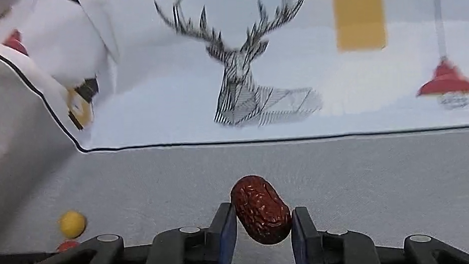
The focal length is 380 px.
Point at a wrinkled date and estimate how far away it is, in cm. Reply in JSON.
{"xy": [263, 214], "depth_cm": 13.8}
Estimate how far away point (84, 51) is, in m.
0.440
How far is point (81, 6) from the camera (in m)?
0.439
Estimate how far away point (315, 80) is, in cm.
43.6
